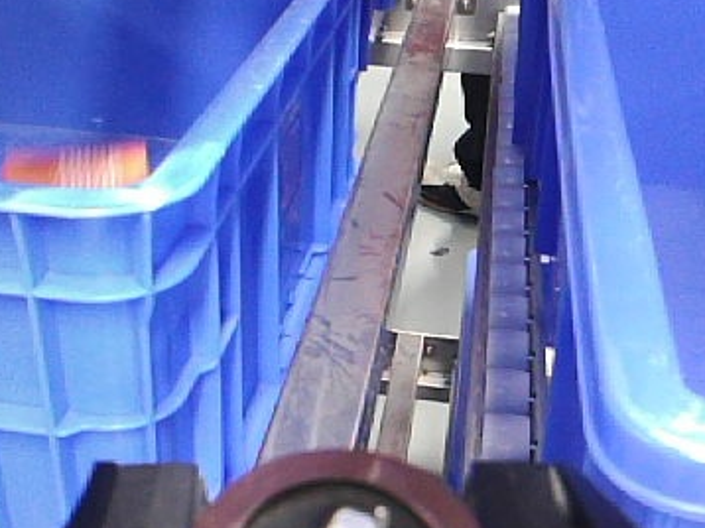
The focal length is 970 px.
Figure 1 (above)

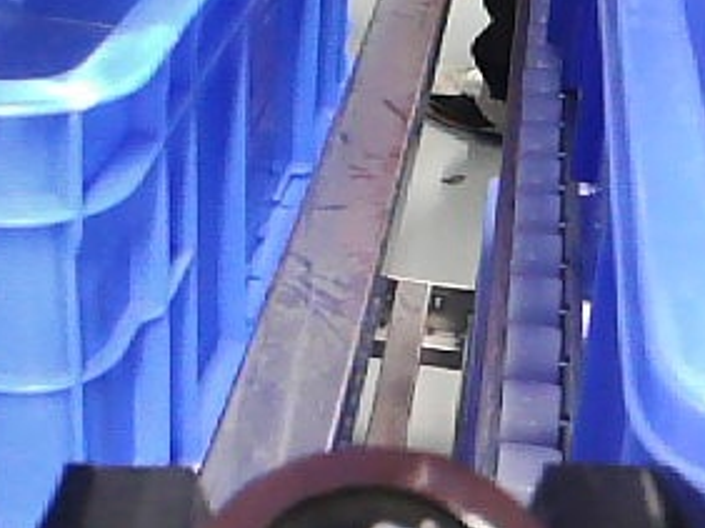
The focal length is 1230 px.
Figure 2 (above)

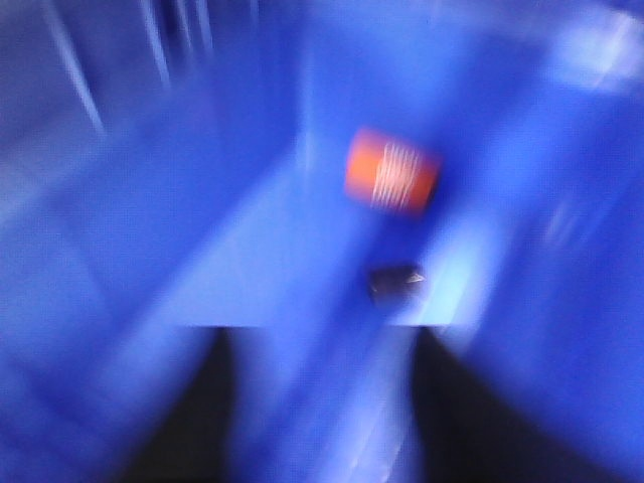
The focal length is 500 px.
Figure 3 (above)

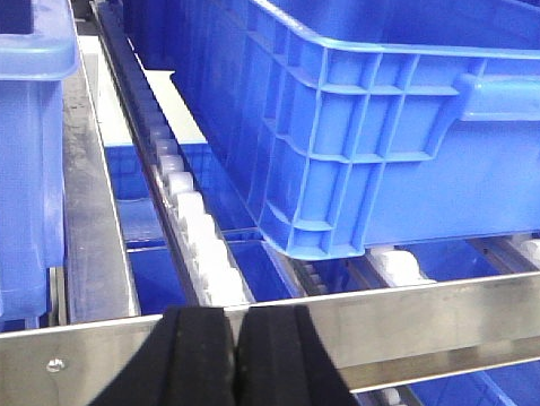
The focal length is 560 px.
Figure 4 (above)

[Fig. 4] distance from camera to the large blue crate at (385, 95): 36.7 cm
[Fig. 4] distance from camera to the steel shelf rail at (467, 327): 41.9 cm
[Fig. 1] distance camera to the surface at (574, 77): 33.3 cm
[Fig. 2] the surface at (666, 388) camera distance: 19.1 cm
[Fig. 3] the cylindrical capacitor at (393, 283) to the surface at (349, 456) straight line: 12.5 cm
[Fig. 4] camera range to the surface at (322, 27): 77.6 cm
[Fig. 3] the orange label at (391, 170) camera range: 42.1 cm
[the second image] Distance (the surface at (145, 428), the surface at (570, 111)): 35.4 cm
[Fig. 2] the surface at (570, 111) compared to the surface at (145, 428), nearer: the surface at (145, 428)
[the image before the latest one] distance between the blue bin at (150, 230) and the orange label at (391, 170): 19.8 cm
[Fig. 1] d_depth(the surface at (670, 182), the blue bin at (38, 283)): 35.8 cm
